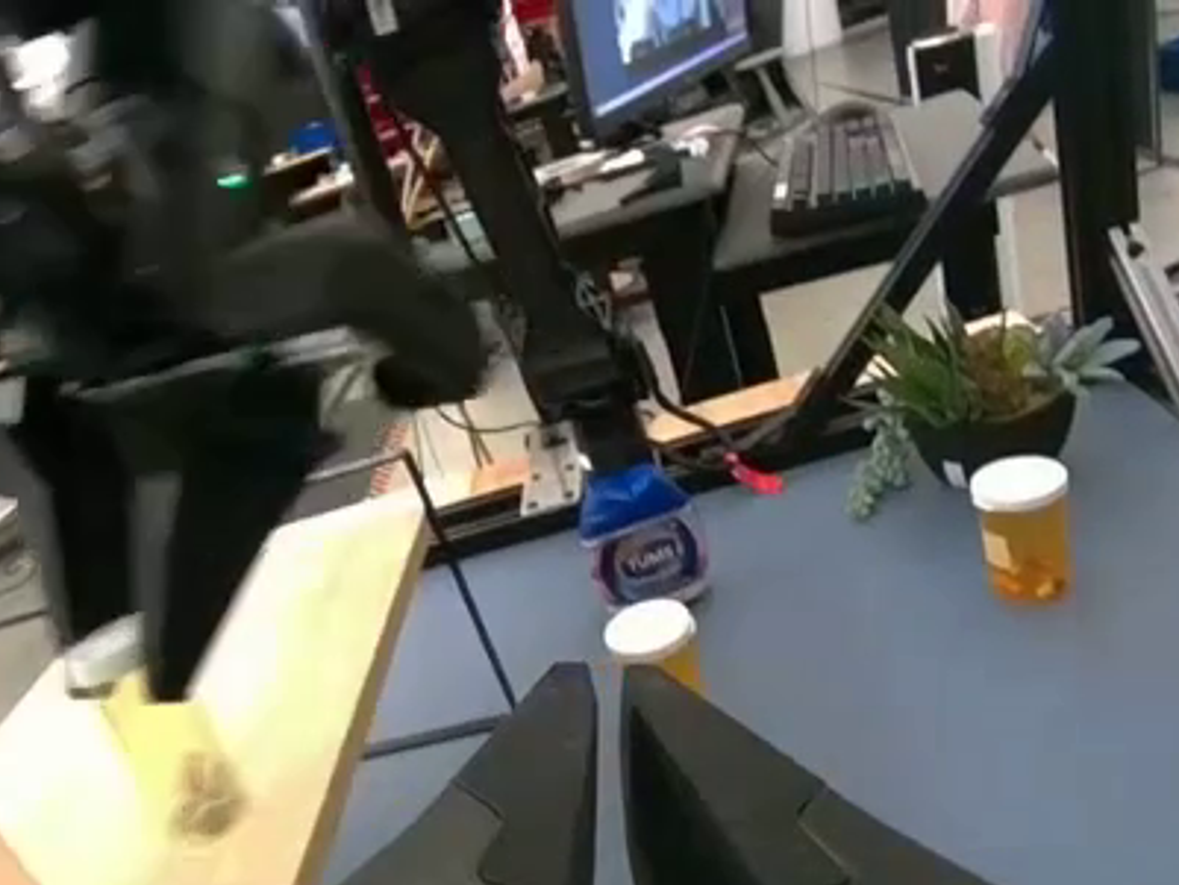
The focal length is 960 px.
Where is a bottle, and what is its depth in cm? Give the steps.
Position in the image: (639, 530)
Opposite edges: (588, 549), (697, 525)
Apparent size = √((697 - 588)² + (549 - 525)²) = 112 px
True size ≈ 6.9 cm
Distance from the camera = focal length · true size / apparent size = 960 · 6.9 / 112 = 59.1 cm
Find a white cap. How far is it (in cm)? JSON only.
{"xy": [1018, 483], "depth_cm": 48.6}
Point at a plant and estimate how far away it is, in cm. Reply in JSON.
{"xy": [959, 377], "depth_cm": 56.5}
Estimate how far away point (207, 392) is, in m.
0.23
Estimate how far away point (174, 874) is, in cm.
30.5
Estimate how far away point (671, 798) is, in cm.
7.9
